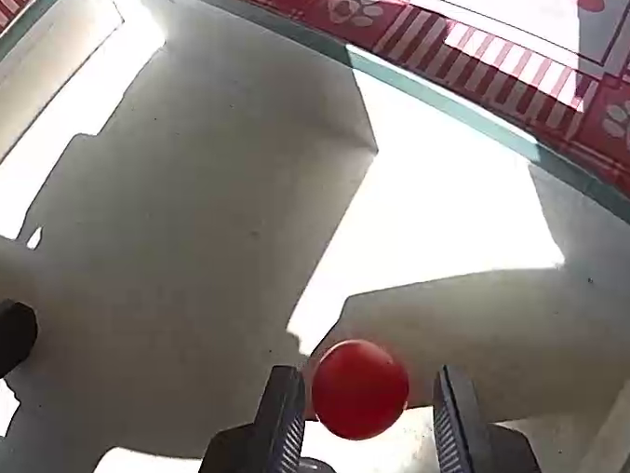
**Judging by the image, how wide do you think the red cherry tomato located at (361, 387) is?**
2.1 cm

